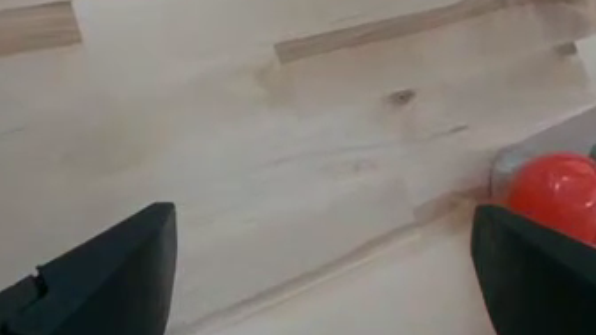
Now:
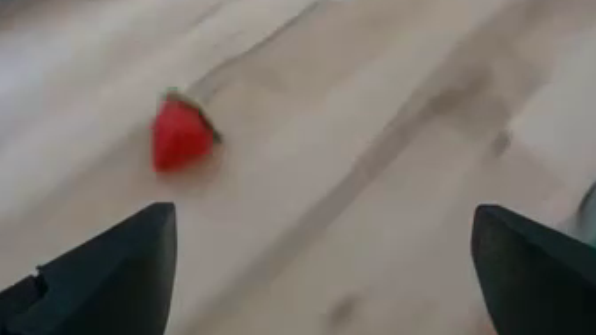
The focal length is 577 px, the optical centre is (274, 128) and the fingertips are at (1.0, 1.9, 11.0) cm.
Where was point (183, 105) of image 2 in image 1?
out of view
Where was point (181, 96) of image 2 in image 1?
out of view
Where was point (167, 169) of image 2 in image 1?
out of view
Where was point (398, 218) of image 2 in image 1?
[468, 60]
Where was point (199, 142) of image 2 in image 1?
out of view
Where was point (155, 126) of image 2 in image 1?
out of view
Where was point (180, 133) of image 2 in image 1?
out of view
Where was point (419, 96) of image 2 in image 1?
out of view
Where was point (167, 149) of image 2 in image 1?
out of view
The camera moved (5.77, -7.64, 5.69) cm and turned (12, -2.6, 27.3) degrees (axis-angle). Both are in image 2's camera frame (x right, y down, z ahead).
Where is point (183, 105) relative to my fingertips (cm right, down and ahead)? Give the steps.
Same point in image 1: out of view, so can't triangulate
Depth ~ 31.0 cm
Right of the camera = (x - centre x) * depth / focal length = (183 - 274) * 31.0 / 577 = -4.9 cm
Down from the camera = (y - centre y) * depth / focal length = (105 - 128) * 31.0 / 577 = -1.2 cm
From the fingertips = (right, down, depth) - fingertips = (-4.9, -1.2, 31.0) - (1.0, 1.9, 11.0) = (-5.9, -3.1, 20.0) cm
Would the fingertips close on that exact spot? no
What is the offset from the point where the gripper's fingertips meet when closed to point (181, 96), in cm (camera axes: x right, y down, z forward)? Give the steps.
Same point in image 1: out of view, so can't triangulate
Depth ~ 31.7 cm
Right of the camera = (x - centre x) * depth / focal length = (181 - 274) * 31.7 / 577 = -5.1 cm
Down from the camera = (y - centre y) * depth / focal length = (96 - 128) * 31.7 / 577 = -1.8 cm
From the fingertips = (right, down, depth) - fingertips = (-5.1, -1.8, 31.7) - (1.0, 1.9, 11.0) = (-6.1, -3.7, 20.7) cm
Would the fingertips close on that exact spot? no
